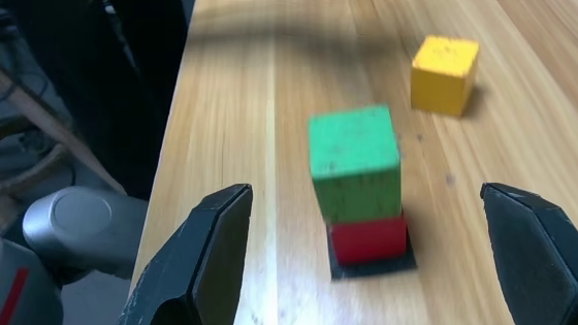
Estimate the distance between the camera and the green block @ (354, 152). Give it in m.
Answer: 0.180 metres.
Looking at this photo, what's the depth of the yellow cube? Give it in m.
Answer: 0.273 metres.
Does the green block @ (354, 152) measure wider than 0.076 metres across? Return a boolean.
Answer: False
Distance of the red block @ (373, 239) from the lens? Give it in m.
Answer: 0.216 metres.
